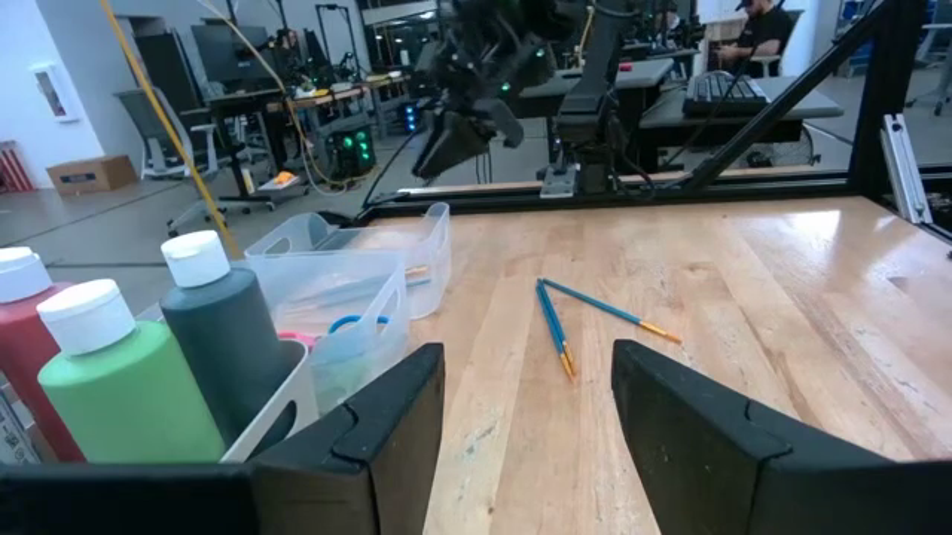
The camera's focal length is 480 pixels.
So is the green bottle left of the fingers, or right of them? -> Left.
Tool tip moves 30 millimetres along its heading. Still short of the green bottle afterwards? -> Yep.
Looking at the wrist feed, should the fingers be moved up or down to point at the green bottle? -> Down.
